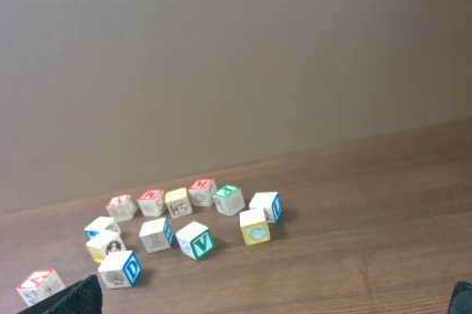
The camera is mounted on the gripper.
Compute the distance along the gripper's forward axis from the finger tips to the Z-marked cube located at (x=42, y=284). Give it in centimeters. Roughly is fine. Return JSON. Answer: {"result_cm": 23}
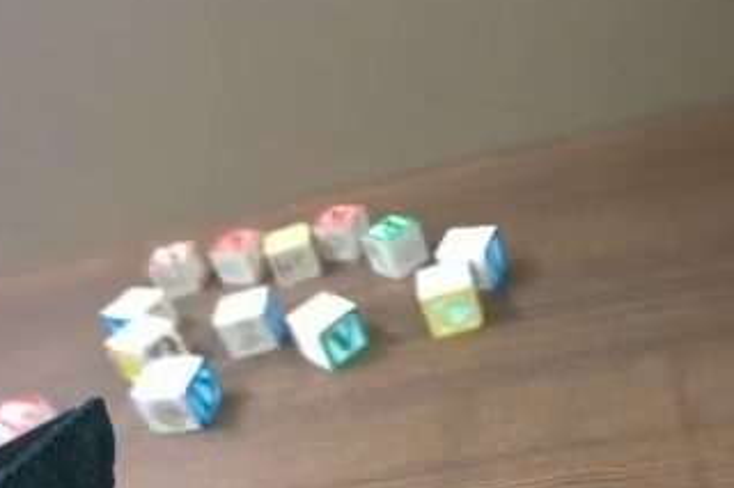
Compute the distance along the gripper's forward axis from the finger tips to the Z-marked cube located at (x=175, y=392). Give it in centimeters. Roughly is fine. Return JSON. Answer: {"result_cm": 24}
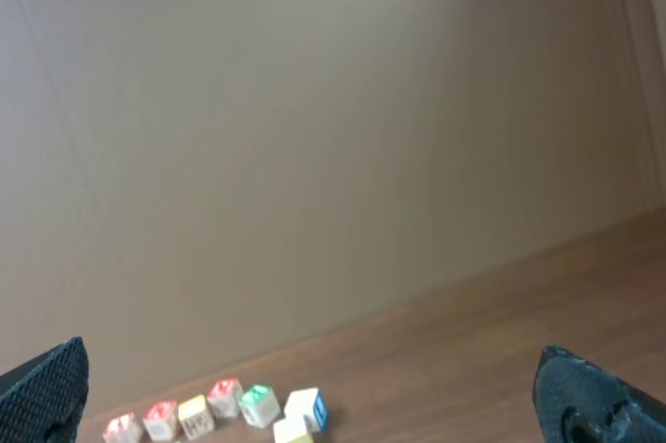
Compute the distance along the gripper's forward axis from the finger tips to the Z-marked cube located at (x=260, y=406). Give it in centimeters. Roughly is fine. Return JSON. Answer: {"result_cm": 28}
